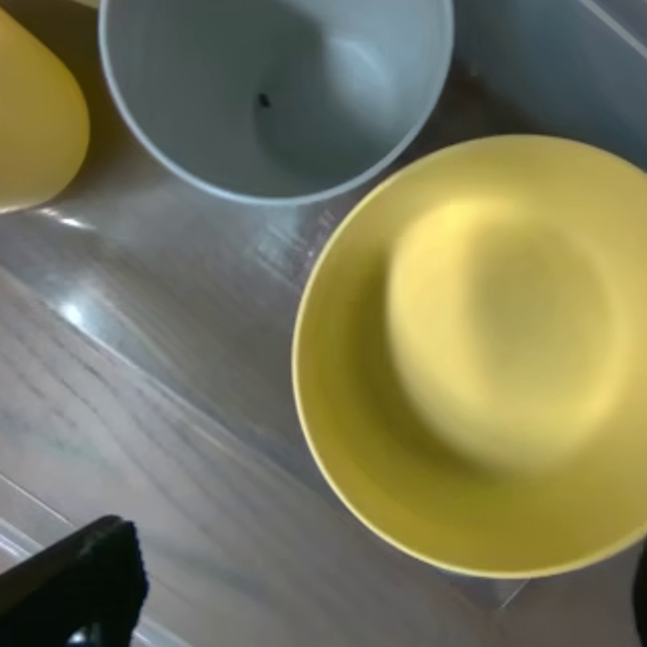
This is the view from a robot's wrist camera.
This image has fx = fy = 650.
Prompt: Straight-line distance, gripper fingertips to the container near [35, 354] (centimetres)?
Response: ~20.2 cm

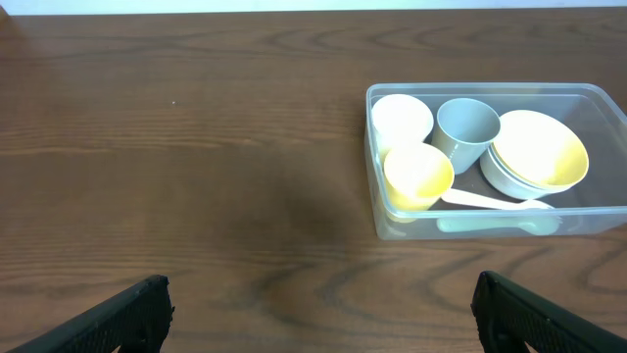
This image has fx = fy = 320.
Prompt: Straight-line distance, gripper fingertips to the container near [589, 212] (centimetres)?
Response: ~38.4 cm

